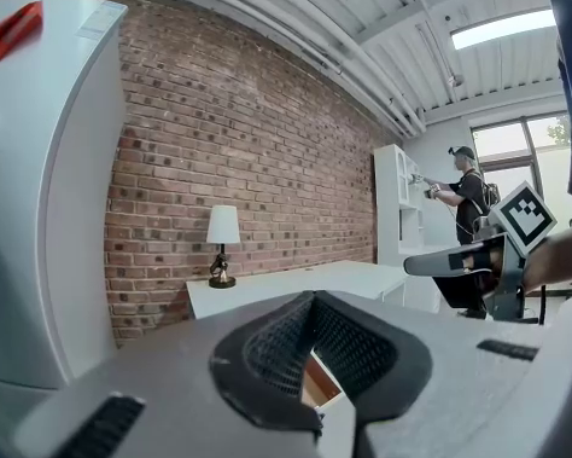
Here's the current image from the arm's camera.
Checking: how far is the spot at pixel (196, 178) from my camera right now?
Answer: Its depth is about 0.92 m.
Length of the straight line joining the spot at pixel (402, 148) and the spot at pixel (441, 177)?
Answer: Best guess: 0.89 m.
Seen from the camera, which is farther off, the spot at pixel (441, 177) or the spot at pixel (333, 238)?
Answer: The spot at pixel (441, 177), I'd say.
